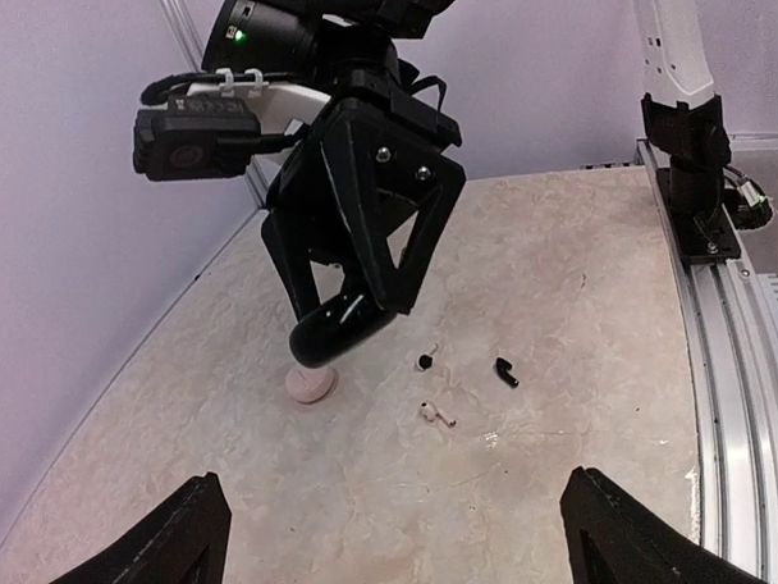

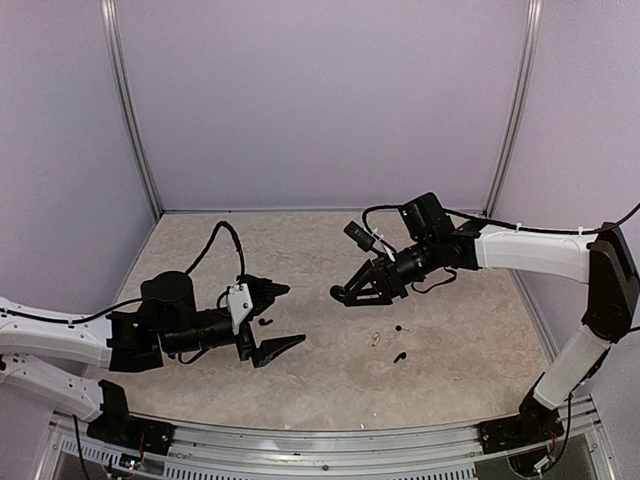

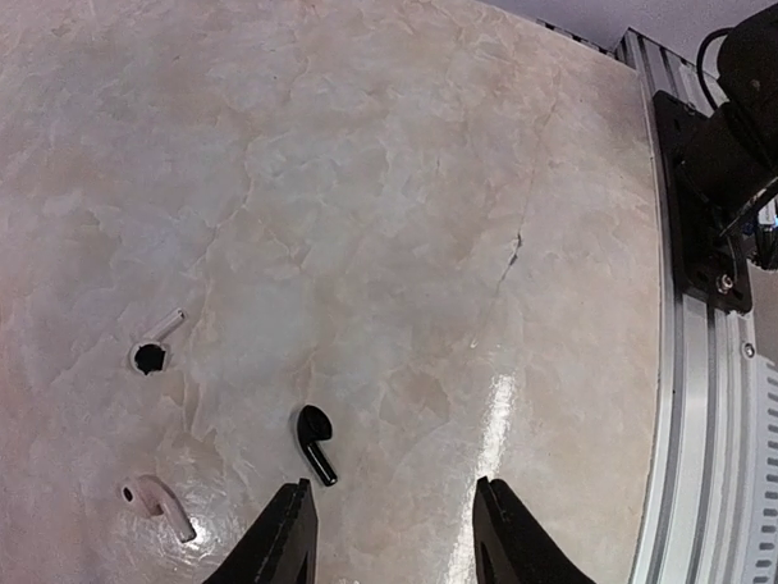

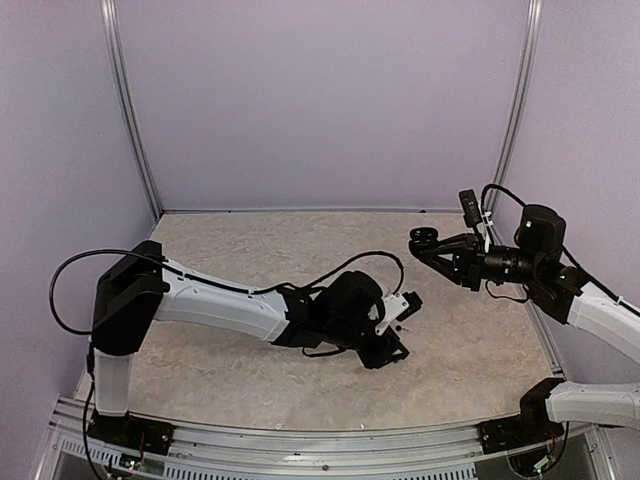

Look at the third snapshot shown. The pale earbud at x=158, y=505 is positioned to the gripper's left.
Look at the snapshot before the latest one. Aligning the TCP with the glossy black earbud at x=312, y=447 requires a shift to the left.
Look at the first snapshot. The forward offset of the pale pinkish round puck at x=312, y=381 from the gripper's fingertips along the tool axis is 27.7 centimetres.
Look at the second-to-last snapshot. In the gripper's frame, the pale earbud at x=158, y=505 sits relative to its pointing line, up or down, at 5.8 centimetres down.
